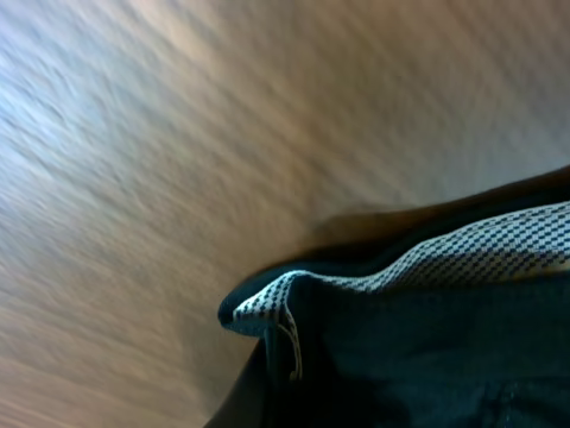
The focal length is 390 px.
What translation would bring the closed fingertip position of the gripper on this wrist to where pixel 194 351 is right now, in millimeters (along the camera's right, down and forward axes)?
(-26, 3, 10)

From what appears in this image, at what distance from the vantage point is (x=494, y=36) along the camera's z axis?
6.0cm

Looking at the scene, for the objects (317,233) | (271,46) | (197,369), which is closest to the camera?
(271,46)

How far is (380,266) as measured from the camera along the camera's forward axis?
85 mm

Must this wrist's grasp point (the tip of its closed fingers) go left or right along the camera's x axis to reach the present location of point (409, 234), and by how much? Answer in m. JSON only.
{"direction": "right", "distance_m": 0.025}

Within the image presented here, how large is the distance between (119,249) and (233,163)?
0.034 metres

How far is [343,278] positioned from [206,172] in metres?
0.038

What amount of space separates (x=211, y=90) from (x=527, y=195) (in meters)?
0.064

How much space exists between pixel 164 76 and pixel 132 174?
2.1cm

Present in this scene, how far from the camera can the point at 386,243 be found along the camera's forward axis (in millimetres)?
84

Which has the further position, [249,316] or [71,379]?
[71,379]

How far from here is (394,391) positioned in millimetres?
105

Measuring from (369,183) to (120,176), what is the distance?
4.9cm

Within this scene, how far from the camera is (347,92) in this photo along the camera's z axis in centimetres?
6.6

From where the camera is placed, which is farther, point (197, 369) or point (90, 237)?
point (197, 369)

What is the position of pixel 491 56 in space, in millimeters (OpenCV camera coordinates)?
(34, -26, 62)

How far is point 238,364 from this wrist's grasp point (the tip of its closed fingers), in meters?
0.021

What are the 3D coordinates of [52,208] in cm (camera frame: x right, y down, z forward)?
(-4.8, -0.1, 8.1)

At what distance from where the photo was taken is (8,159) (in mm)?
75

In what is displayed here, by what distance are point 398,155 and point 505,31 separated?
0.084ft

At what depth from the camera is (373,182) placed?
7.5 centimetres

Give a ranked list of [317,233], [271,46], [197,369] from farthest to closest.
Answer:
[197,369] → [317,233] → [271,46]

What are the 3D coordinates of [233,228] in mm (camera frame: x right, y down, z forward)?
(-11, 3, 82)

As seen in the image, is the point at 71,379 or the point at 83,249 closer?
the point at 83,249

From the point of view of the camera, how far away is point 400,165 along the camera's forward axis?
73 millimetres

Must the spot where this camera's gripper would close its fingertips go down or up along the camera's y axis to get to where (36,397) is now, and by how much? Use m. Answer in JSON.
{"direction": "down", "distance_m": 0.023}

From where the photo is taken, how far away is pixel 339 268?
8.5 centimetres
